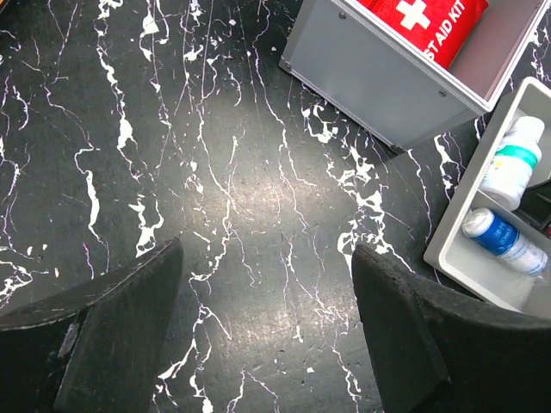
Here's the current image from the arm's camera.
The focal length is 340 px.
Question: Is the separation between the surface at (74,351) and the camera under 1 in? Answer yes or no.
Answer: No

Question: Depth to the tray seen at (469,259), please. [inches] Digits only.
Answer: 13.9

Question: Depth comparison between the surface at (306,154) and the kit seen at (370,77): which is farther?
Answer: surface at (306,154)

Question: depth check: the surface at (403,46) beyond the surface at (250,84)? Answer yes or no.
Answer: No

